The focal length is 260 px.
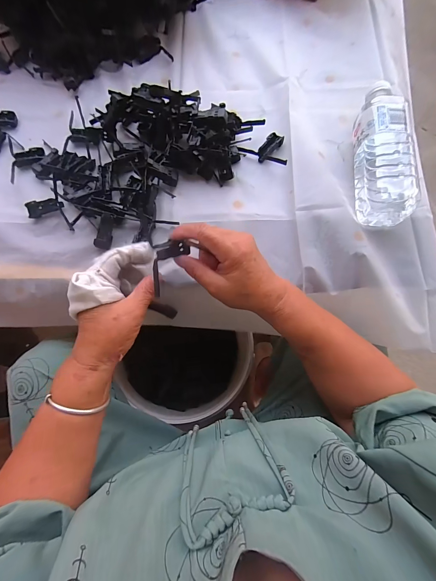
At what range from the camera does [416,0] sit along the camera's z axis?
1.316m

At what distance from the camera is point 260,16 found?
0.469 meters

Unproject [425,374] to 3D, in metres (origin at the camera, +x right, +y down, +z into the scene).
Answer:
(0.638, 0.258, 0.796)

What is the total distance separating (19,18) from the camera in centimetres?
43.9

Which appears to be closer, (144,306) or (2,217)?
(144,306)

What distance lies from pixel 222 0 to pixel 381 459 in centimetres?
74.4

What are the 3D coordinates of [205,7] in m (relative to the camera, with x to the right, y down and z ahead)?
(-0.024, -0.530, 0.484)

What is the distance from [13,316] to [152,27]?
53.6cm

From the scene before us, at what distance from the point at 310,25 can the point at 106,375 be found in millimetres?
644

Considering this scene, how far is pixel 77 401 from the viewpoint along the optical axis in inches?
9.63

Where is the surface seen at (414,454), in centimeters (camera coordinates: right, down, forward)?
(13.3, 11.2, 17.6)

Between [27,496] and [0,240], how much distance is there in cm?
31.5

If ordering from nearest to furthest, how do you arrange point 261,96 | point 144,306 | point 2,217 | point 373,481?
point 373,481, point 144,306, point 2,217, point 261,96

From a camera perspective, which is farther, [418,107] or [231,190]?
[418,107]

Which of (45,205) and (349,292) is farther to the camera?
(45,205)

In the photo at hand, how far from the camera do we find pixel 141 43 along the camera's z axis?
446 millimetres

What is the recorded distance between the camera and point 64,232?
0.365m

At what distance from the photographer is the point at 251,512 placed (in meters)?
0.179

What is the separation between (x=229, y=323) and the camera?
0.413m

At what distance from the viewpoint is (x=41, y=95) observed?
0.447 meters

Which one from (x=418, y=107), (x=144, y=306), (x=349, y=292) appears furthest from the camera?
(x=418, y=107)

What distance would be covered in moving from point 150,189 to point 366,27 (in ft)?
1.621

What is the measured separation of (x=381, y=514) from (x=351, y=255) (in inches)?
10.03
